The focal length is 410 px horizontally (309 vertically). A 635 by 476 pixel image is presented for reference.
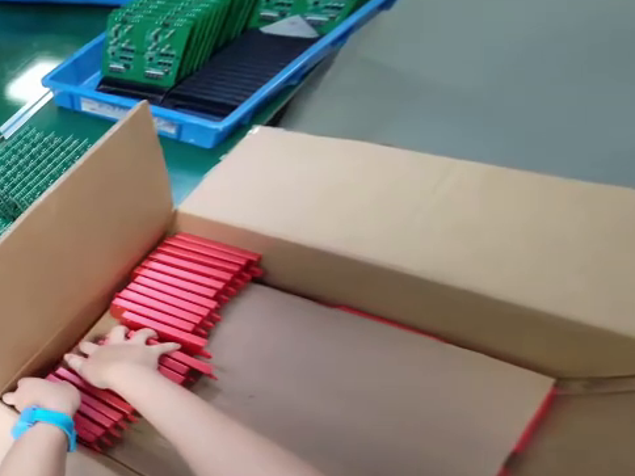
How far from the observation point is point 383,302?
638mm

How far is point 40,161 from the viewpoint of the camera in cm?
54.3

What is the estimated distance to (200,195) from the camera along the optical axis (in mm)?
596

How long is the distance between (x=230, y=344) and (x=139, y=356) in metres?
0.192

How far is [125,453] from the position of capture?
46.6 centimetres

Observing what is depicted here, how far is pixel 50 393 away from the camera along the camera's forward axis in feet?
1.120

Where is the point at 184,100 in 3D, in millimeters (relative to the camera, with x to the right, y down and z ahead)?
(-180, -321, 810)

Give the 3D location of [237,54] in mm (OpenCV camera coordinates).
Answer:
(-116, -423, 892)

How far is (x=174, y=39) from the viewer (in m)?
0.751

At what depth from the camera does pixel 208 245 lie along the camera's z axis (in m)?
0.616

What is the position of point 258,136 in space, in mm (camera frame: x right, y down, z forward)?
(-59, -180, 677)

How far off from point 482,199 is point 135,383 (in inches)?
18.56

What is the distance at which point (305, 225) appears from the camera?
0.615 meters

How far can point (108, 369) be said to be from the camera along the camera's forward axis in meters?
0.399
